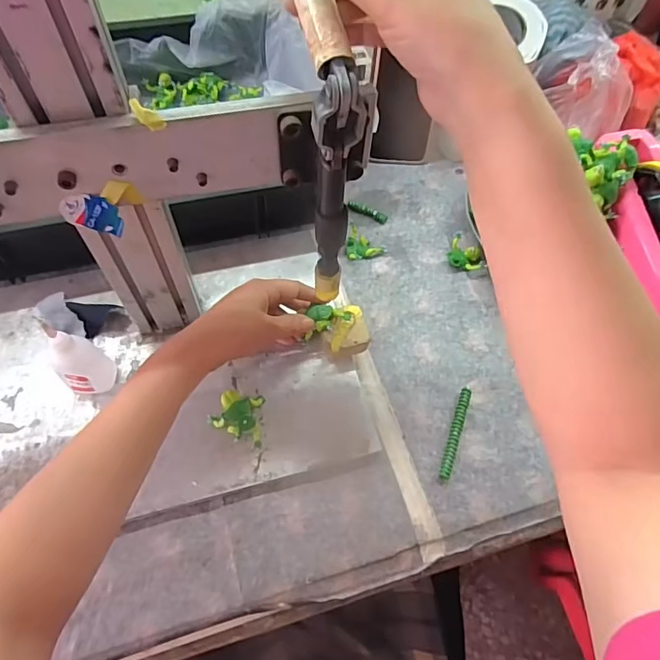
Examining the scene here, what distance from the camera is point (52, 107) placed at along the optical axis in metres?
0.25

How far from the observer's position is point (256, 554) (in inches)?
15.32

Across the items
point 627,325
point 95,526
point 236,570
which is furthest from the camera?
point 236,570

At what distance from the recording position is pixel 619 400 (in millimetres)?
236

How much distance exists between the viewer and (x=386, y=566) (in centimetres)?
39.5

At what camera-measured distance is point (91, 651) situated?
0.36 meters

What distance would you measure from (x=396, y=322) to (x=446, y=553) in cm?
21.0

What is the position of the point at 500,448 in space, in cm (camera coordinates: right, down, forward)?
(15.0, 10.3, 43.6)

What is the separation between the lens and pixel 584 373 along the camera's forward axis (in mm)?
240

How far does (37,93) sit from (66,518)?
0.784 feet

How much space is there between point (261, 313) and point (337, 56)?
0.705ft

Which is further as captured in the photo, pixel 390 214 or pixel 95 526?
pixel 390 214

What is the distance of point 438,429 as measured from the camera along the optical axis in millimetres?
441

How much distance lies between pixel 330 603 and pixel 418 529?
89mm

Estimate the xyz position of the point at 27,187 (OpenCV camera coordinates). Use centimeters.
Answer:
(-17.9, -8.5, 27.8)

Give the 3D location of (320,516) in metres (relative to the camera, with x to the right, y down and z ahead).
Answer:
(-0.008, 0.151, 0.405)

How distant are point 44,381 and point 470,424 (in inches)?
15.07

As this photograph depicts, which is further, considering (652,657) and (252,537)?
(252,537)

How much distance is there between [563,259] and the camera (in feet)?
0.73

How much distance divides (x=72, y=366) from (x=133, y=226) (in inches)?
5.26

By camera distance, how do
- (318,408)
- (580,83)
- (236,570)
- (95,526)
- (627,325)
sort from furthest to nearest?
(580,83), (318,408), (236,570), (95,526), (627,325)

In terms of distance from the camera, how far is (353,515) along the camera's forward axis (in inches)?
16.00

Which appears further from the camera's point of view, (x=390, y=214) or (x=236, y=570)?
(x=390, y=214)
